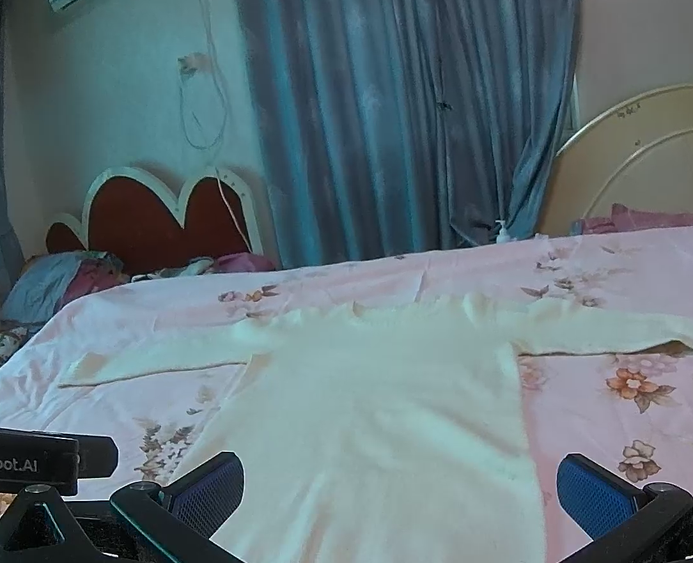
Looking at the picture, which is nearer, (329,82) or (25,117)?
(329,82)

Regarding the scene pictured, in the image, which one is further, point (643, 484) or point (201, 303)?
point (201, 303)

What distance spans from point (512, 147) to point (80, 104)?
2193 mm

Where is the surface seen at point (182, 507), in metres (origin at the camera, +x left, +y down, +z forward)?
(0.039, 0.049, 0.095)

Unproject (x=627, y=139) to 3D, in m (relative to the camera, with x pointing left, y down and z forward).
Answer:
(-1.141, -0.632, 1.682)

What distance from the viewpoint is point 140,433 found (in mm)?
543

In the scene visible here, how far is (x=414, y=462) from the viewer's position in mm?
412

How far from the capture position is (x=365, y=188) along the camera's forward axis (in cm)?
199.4

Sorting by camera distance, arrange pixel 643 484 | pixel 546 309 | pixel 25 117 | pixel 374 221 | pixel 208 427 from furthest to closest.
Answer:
1. pixel 25 117
2. pixel 374 221
3. pixel 546 309
4. pixel 208 427
5. pixel 643 484

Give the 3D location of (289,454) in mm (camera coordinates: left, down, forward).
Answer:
(60, 172, 459)

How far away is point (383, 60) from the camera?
5.820 ft

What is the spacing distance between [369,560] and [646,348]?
42.5cm

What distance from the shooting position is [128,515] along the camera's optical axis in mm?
75

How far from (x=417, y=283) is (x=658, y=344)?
0.425 metres

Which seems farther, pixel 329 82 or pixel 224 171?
pixel 224 171

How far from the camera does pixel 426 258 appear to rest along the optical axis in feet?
3.093

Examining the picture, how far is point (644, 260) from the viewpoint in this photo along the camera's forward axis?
2.449ft

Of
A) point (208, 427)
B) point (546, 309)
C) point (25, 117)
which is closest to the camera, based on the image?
point (208, 427)

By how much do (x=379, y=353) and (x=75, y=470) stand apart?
51.0cm

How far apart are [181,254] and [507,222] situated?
1529 millimetres

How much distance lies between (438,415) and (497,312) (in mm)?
253

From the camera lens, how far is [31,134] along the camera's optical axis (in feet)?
7.562

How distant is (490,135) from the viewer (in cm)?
181.2
